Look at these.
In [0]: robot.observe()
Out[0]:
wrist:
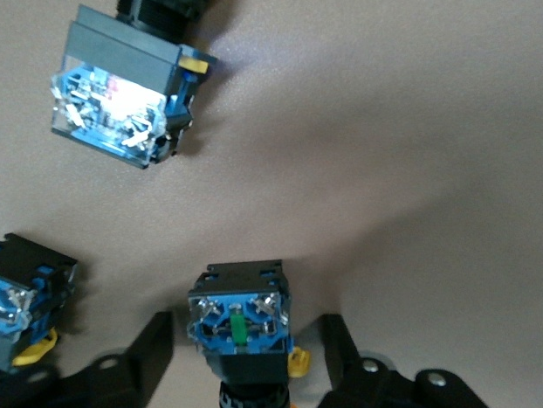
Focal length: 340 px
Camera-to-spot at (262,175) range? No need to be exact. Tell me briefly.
Depth: 13 cm.
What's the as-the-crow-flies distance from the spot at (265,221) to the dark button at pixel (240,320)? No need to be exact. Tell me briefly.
Approximately 4 cm.
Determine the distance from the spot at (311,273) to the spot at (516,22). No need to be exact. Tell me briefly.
Estimated: 12 cm.
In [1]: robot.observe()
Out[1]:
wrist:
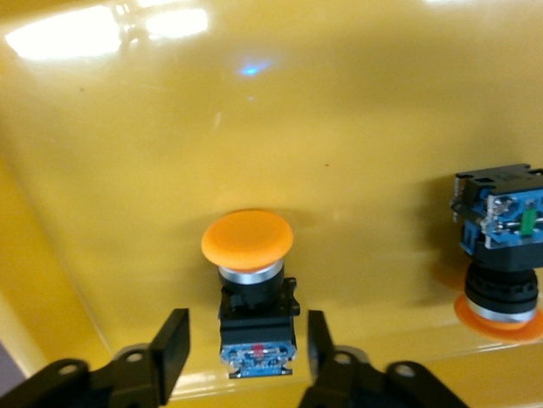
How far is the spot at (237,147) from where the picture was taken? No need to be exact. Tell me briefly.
15 cm from the camera.
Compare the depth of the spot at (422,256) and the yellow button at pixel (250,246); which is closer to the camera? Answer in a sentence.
The yellow button at pixel (250,246) sits closer.
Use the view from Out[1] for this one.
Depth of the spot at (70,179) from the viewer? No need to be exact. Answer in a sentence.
That's 16 cm.
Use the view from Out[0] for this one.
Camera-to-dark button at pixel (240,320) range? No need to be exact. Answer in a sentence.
I'd say 12 cm.
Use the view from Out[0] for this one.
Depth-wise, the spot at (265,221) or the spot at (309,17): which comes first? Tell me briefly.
Going with the spot at (309,17).
